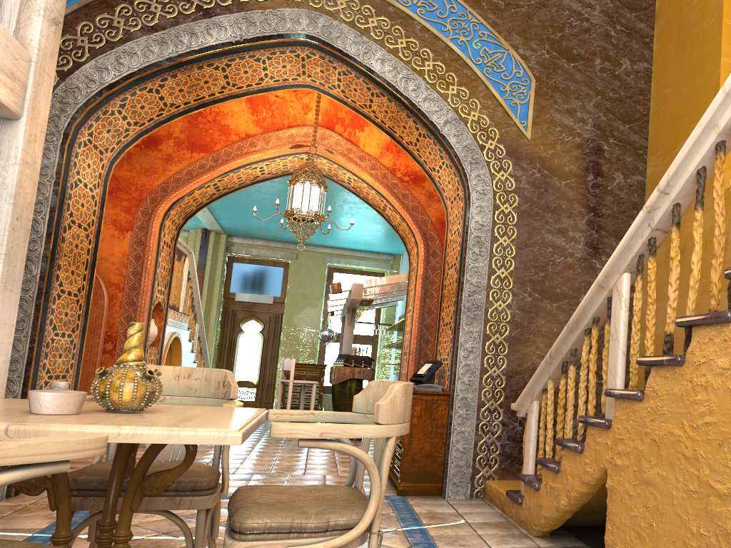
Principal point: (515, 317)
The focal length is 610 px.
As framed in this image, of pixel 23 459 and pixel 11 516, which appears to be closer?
pixel 23 459

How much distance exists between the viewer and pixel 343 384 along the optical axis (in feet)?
33.8

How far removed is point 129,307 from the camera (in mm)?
8105

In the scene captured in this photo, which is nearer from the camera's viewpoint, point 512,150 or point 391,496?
point 391,496

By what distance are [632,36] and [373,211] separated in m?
6.96

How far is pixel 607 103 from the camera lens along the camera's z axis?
6885mm

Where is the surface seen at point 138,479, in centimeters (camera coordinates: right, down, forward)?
(-135, 59, 221)

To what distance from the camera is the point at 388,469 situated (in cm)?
241

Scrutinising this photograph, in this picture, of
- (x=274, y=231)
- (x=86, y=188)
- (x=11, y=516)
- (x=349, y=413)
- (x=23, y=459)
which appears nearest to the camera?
(x=23, y=459)

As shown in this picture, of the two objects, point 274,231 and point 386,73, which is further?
point 274,231

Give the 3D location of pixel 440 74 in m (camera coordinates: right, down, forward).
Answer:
(-0.79, -2.53, 6.32)

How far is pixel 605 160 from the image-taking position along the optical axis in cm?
683

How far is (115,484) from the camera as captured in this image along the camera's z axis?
2.35 metres

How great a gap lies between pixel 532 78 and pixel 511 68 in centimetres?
25

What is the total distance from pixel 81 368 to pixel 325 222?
805 cm

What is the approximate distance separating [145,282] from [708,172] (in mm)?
7706

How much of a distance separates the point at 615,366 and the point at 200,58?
4.92m

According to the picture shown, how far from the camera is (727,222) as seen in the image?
545 centimetres

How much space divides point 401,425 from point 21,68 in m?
2.98

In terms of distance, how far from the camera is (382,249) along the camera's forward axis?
16322 mm

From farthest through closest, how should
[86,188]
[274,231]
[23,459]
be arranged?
[274,231] → [86,188] → [23,459]

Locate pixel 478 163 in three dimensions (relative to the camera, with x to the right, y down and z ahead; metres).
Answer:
(-0.37, -1.60, 6.28)

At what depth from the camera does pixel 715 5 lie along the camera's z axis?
5980 millimetres
